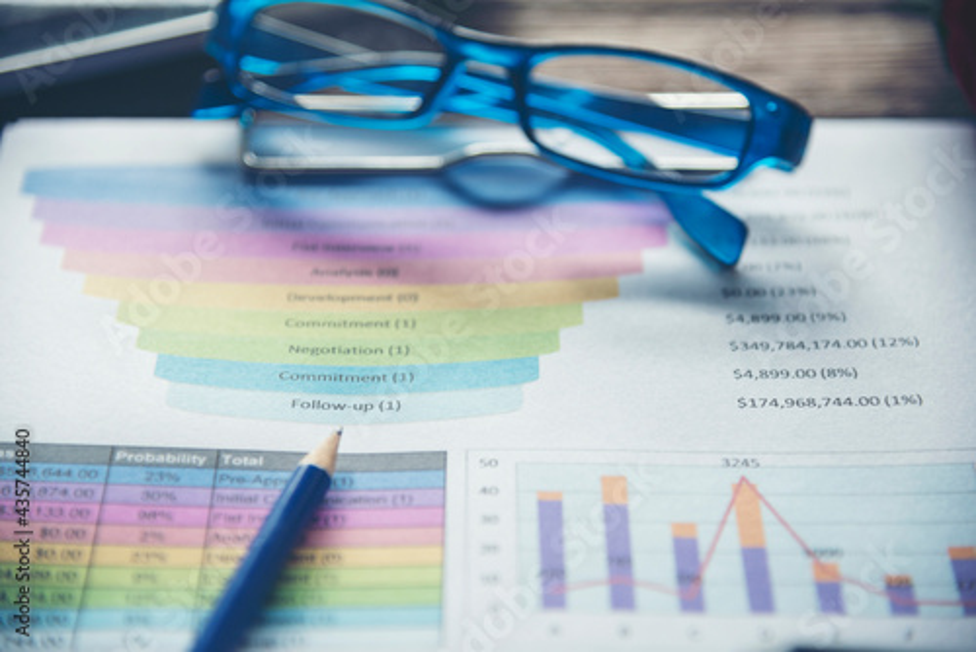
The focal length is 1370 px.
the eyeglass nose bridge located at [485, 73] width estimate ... 2 cm
